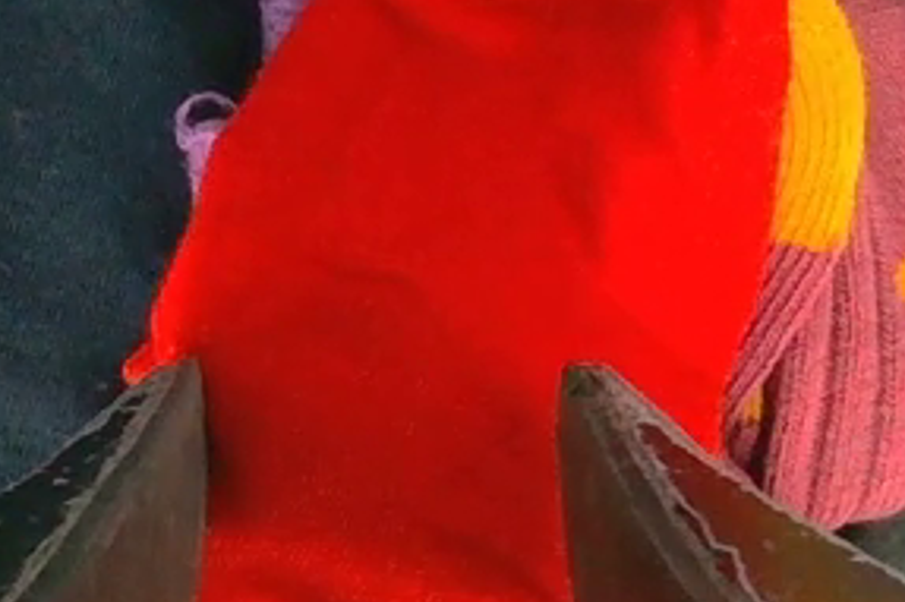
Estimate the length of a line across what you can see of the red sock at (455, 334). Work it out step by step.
True size ≈ 6.1 cm
Opposite edges: (183, 243), (715, 422)
Size in the image = sqrt((715 - 183)^2 + (422 - 243)^2) = 561 px
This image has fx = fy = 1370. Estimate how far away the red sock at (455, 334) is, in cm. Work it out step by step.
Distance from the camera = focal length * true size / size in the image = 1370 * 6.1 / 561 = 14.9 cm
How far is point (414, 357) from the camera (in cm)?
14.0
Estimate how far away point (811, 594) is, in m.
0.084
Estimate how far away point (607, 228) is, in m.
0.141
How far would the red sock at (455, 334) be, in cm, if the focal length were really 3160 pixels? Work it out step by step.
Distance from the camera = focal length * true size / size in the image = 3160 * 6.1 / 561 = 34.4 cm
